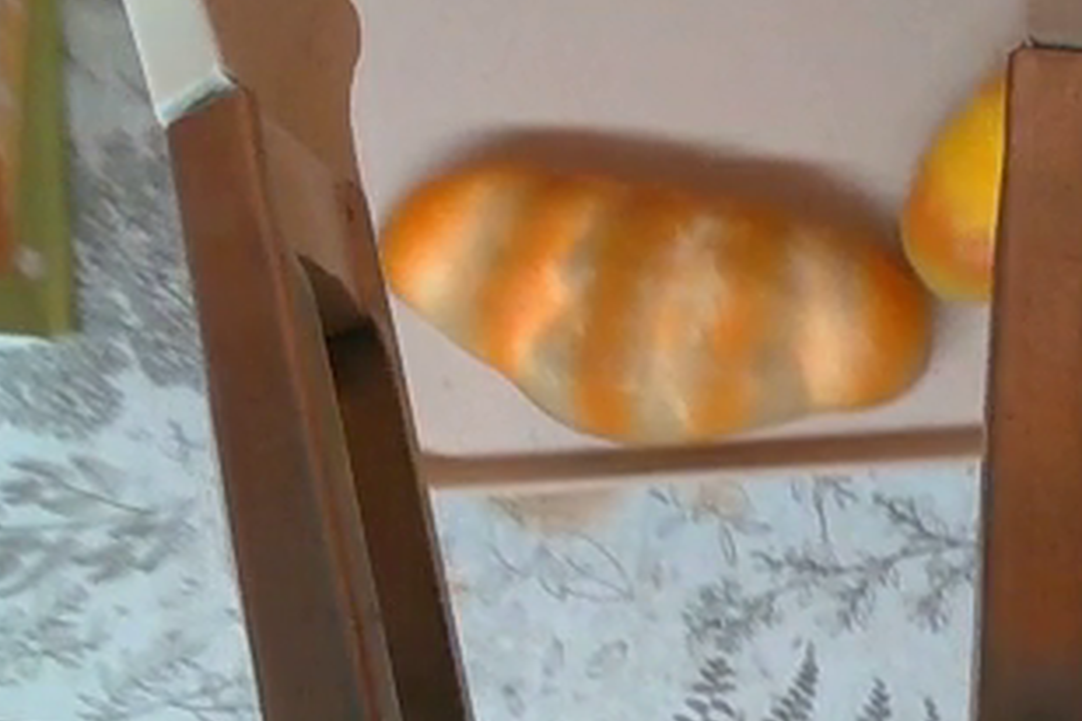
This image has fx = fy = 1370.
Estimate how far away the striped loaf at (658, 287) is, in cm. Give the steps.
True size ≈ 5.9 cm
Endpoints: (629, 441), (678, 183)
Size in the image = √((678 - 629)² + (441 - 183)²) = 263 px
Depth = focal length · true size / size in the image = 1370 · 5.9 / 263 = 30.7 cm
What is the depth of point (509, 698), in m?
0.340
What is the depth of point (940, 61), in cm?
32.3
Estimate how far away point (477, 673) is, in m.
0.342
